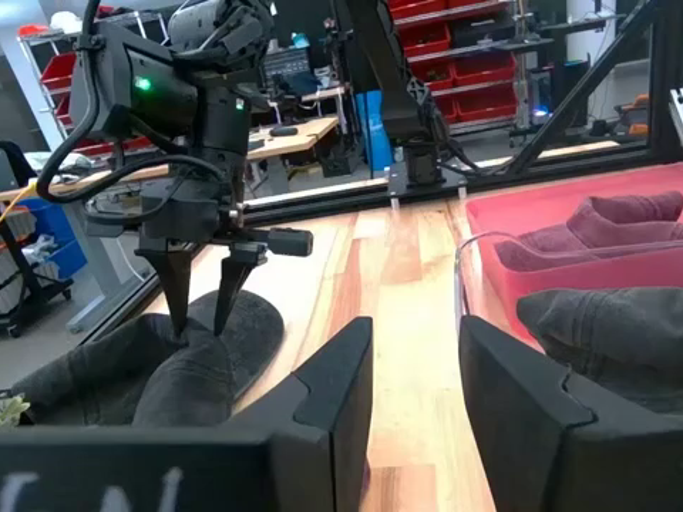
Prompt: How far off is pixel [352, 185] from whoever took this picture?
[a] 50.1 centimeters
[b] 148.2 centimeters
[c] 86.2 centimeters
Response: [c]

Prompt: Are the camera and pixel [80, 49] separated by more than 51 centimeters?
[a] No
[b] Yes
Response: [a]

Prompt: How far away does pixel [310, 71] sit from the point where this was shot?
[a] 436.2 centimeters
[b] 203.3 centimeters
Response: [a]

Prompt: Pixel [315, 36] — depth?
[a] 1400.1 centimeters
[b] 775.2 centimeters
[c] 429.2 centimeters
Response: [c]

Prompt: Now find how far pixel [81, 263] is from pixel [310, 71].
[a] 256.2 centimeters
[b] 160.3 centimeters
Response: [a]

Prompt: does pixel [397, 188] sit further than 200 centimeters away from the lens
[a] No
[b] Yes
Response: [a]

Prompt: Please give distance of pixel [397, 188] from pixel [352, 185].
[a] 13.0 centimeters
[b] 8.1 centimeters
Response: [a]

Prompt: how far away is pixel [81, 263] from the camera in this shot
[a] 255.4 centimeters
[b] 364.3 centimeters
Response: [b]

